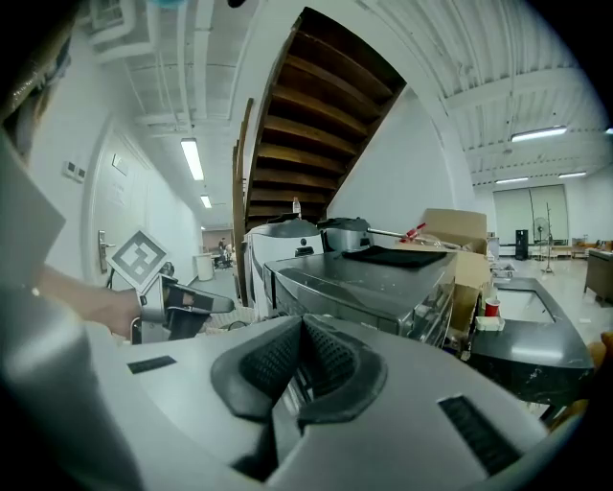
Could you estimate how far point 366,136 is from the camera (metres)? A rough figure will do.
1.4
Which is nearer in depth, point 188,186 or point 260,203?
point 260,203
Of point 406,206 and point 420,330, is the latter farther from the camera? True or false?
False.
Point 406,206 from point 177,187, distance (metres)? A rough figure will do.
4.2
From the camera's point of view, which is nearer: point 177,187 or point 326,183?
point 326,183
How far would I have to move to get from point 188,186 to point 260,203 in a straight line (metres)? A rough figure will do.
2.8
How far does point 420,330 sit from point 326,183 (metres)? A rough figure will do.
2.0
